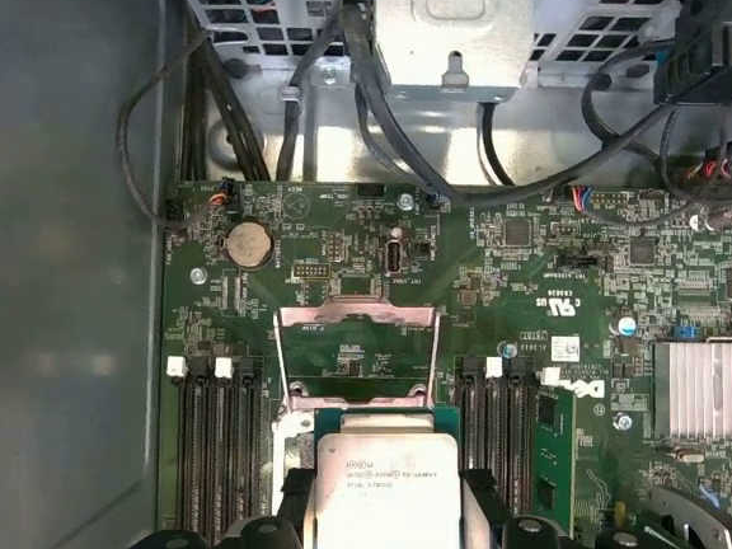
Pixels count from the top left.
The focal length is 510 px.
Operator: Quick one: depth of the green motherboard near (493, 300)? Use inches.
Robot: about 9.1 in
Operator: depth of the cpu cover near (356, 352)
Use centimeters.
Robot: about 22.9 cm
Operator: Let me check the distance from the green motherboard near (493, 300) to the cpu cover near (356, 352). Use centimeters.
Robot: about 6.7 cm
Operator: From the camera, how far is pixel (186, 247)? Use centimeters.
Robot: about 23.2 cm
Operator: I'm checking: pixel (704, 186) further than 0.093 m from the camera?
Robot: yes
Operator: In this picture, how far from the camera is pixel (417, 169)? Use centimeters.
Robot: about 19.3 cm
